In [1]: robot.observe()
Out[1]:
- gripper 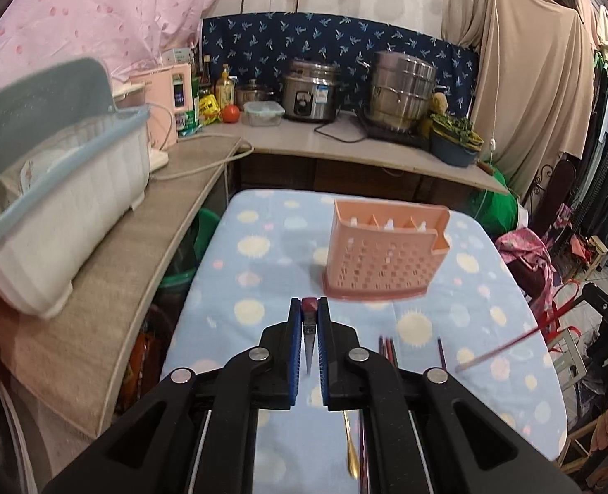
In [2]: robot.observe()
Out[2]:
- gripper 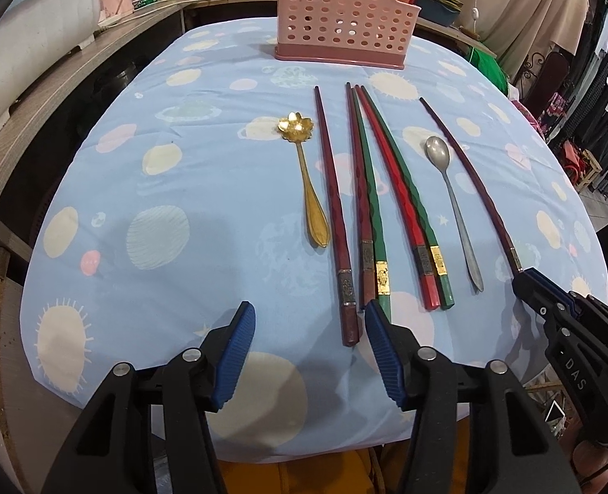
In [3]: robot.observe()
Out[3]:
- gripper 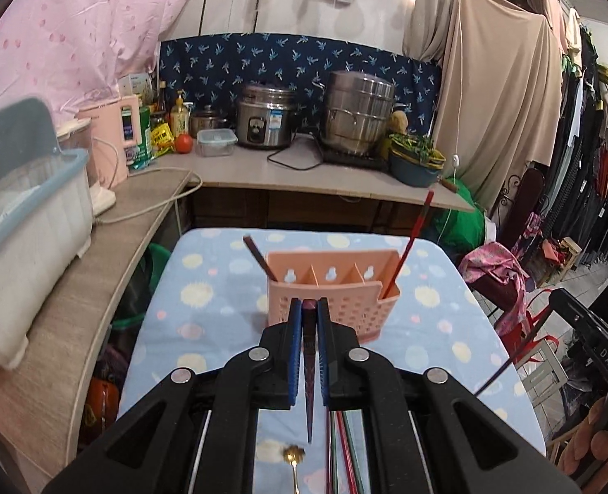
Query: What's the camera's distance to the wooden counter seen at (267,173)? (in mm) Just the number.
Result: 784
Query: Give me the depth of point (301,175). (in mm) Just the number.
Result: 803
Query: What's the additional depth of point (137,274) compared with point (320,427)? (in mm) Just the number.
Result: 333
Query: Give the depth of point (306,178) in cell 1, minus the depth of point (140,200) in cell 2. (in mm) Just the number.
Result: 777
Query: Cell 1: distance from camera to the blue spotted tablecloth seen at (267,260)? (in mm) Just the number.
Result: 445
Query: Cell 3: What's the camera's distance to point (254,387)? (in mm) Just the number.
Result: 66
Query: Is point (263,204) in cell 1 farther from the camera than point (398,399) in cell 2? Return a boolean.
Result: true
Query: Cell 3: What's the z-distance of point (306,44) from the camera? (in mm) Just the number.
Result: 901
